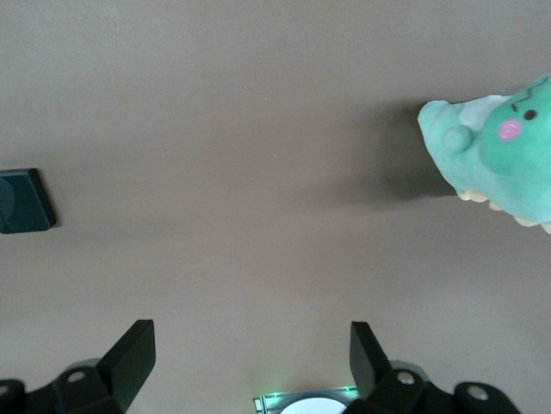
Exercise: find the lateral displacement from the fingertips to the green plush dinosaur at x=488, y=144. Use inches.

7.8 right

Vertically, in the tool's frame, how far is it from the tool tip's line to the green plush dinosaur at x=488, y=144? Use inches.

4.0 up

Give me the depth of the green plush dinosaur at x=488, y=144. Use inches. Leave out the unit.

11.5

